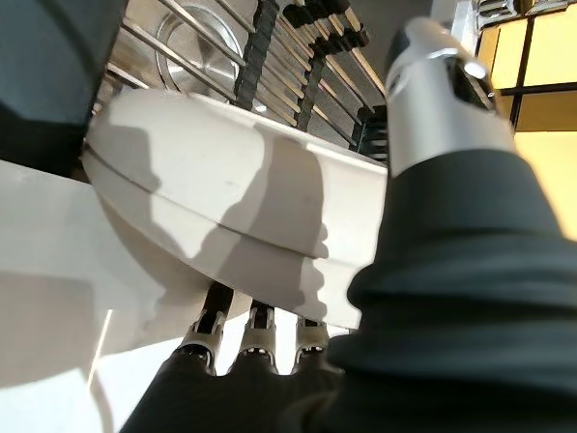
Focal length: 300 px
The spot at [374, 115] is at a depth of 40.7 cm.
The spot at [460, 129] is at a depth of 6.5 cm.
Straight-line distance, the spot at [374, 115] to the spot at [33, 417]: 42.3 cm.
